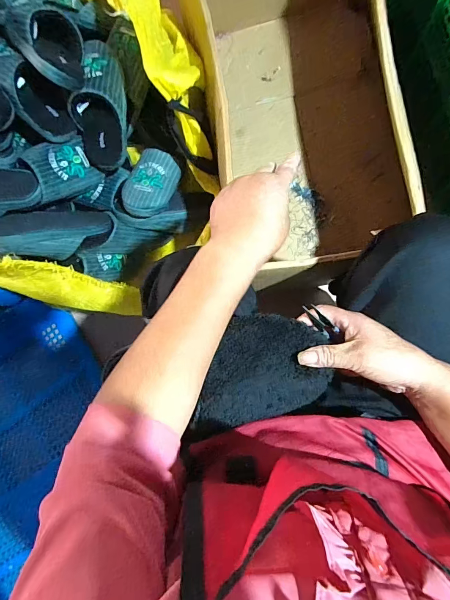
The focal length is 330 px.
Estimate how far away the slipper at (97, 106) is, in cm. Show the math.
Edges: (97, 40), (97, 169)
True size parallel to the image plane: about 26.8 cm
Apparent size = 169 - 40 = 129 px
Distance = focal length * true size / apparent size = 330 * 26.8 / 129 = 68.6 cm
